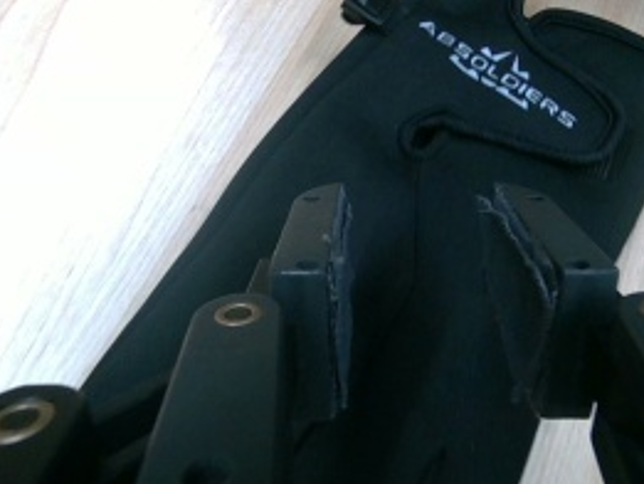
The distance between the lens and the glove @ (x=452, y=129) is 14.8 cm.
The estimated depth of point (x=109, y=238) from the camera is 16.0 cm.
From the viewpoint of this photo, point (x=65, y=435) is 5.9 cm away.
The depth at point (x=531, y=369) is 8.4 cm.
The photo places point (x=169, y=216) at a depth of 16.3 cm.
